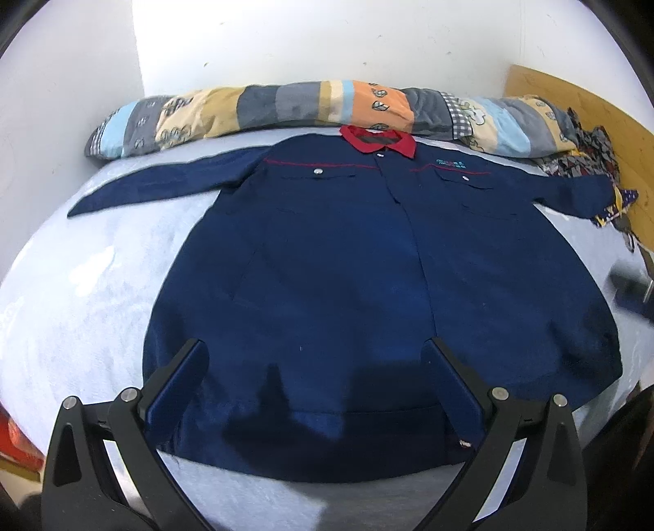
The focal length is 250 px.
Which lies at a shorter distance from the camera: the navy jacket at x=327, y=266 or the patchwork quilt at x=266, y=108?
The navy jacket.

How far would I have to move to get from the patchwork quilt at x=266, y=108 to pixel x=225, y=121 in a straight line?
117 mm.

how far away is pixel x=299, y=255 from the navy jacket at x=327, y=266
28 mm.

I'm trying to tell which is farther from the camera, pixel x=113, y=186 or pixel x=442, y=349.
Pixel x=113, y=186.

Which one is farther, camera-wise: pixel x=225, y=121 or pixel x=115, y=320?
Pixel x=225, y=121.

